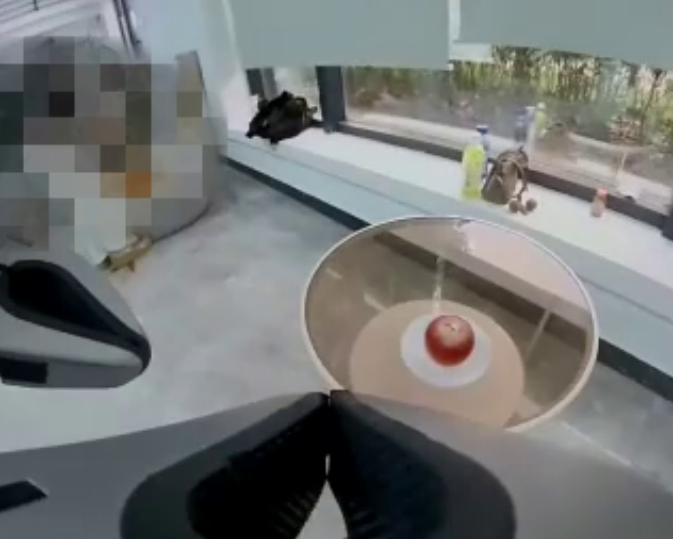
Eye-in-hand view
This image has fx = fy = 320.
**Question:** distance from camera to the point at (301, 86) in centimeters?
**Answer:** Roughly 208.2 cm

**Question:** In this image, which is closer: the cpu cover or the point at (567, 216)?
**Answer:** Not in the image

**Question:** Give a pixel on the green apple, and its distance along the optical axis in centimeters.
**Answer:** Green apple not visible

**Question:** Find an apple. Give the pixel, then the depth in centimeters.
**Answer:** (450, 335), 51.6 cm

